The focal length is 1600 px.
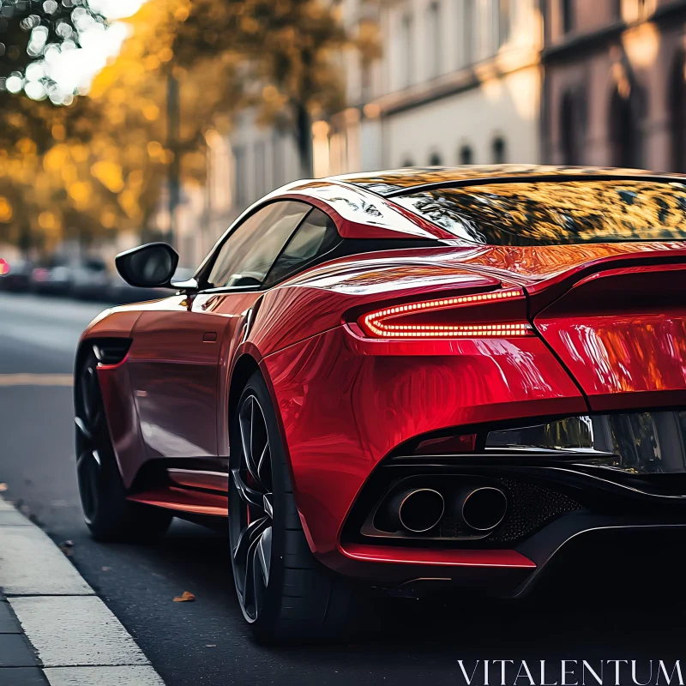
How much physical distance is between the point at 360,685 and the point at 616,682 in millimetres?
655

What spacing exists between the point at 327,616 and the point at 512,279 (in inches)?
41.8

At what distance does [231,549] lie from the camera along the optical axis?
4.91 meters

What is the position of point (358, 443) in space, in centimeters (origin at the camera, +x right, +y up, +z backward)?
(4, -25, -399)

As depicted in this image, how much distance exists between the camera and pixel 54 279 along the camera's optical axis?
66500mm

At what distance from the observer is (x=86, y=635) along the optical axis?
469cm

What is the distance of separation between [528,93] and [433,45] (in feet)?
22.3

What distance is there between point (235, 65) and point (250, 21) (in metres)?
3.04

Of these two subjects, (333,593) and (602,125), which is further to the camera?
(602,125)

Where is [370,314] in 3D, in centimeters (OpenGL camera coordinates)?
(7, 7, -402)

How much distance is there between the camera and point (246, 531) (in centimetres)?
470

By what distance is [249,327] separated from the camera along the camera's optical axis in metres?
4.75

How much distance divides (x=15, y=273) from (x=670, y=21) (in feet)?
176

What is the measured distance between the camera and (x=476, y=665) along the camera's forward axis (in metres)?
4.30

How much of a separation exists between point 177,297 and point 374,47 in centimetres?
3002

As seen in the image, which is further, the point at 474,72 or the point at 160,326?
the point at 474,72

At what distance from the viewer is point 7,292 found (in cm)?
7700

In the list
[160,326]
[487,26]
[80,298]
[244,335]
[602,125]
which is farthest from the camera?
[80,298]

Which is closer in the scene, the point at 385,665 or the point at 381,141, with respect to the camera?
the point at 385,665

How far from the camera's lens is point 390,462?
3951 mm

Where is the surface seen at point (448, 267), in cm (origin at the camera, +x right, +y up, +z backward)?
(28, 20, -422)

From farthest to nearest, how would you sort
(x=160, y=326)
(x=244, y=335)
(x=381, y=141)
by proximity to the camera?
(x=381, y=141) → (x=160, y=326) → (x=244, y=335)

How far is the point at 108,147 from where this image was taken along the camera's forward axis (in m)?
53.2
